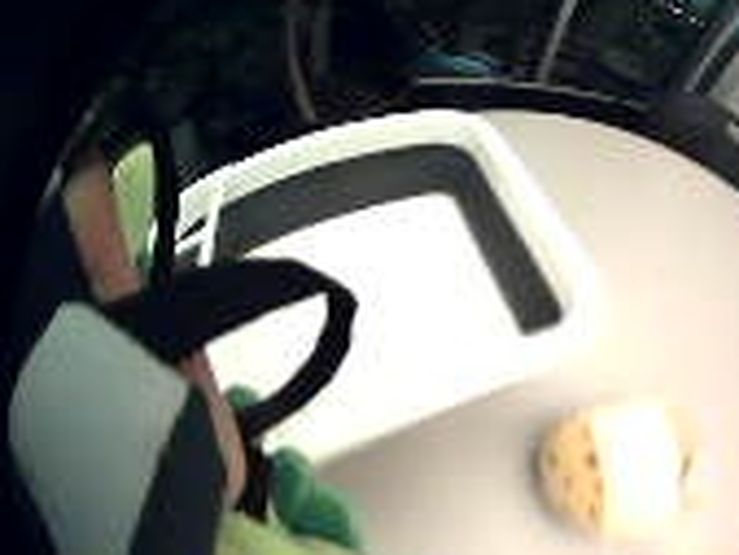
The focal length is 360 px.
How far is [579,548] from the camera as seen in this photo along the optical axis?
7.40 inches

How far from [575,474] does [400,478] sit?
14.4 cm

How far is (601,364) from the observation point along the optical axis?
267 millimetres

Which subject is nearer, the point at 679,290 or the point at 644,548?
the point at 644,548

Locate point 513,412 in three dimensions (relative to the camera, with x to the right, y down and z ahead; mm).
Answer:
(116, 113, 268)

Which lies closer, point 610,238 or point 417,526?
point 417,526

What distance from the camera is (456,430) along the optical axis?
278mm

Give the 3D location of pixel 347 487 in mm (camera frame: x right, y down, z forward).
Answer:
(-32, 162, 270)

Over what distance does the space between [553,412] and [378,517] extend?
17.3 cm

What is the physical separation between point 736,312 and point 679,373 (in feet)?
0.480

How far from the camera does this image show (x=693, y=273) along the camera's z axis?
0.306 metres

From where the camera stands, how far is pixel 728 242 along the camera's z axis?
32.6cm

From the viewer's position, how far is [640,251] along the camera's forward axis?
33.7 cm

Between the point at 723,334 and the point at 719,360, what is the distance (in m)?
0.040

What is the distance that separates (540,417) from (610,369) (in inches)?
3.32

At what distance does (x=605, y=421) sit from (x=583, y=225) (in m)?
0.264

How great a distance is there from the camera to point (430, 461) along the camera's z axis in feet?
0.885

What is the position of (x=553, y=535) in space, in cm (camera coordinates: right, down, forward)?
(12.4, 20.2, 20.3)

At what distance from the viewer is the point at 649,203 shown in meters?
0.384

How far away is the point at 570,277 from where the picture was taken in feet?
0.685

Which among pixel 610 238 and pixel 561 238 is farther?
pixel 610 238
